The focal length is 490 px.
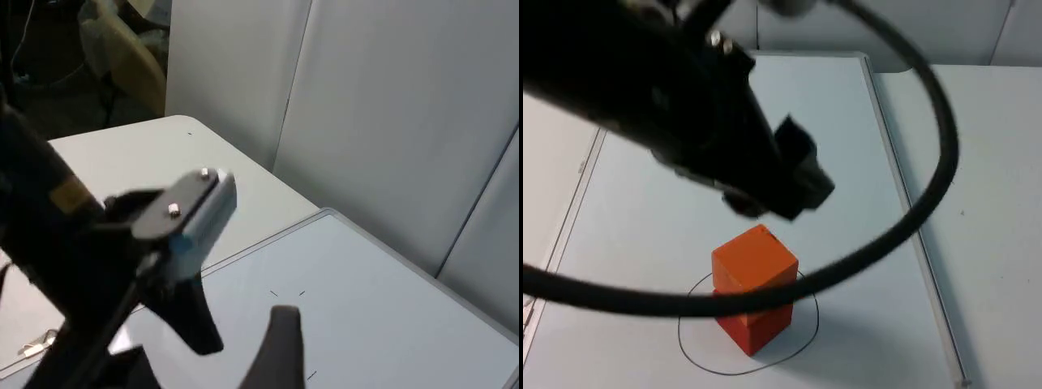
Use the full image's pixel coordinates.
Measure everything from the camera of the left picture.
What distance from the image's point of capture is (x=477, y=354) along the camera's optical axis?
2.187ft

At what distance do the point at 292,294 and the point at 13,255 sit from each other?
48.2cm

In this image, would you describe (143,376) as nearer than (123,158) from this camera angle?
Yes

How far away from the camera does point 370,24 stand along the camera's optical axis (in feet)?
2.533

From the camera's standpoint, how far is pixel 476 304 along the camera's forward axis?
0.768m

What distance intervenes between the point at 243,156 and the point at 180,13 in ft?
1.258

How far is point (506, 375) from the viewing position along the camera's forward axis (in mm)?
647

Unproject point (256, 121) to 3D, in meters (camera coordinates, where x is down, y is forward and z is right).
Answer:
(-0.183, 1.033, -0.006)

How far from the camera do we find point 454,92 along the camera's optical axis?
70.2 centimetres

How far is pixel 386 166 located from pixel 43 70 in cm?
265.3

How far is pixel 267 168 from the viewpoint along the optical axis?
41.17 inches

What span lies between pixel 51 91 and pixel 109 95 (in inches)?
30.51

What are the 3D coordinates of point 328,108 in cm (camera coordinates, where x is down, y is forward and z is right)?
(-17.7, 87.8, 12.4)

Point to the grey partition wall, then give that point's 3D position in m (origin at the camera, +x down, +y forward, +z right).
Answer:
(389, 122), at (-0.139, 0.794, 0.209)

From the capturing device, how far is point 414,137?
768mm

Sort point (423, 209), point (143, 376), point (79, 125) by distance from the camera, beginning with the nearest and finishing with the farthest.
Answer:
point (143, 376) → point (423, 209) → point (79, 125)

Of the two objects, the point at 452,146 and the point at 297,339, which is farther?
the point at 452,146

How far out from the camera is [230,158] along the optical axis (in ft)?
3.219
